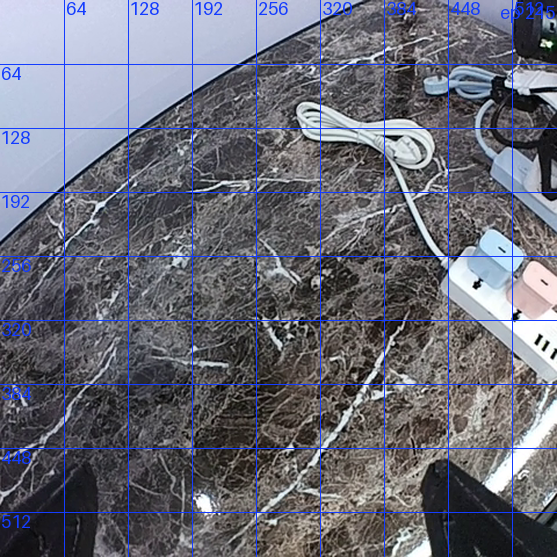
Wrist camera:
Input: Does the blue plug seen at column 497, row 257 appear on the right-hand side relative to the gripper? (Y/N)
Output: Y
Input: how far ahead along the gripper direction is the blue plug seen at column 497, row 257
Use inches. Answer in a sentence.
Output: The approach depth from the fingertips to the blue plug seen at column 497, row 257 is about 8.7 inches.
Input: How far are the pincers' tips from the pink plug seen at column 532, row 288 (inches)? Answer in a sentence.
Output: Measured at the fingertips, my distance to the pink plug seen at column 532, row 288 is 12.0 inches.
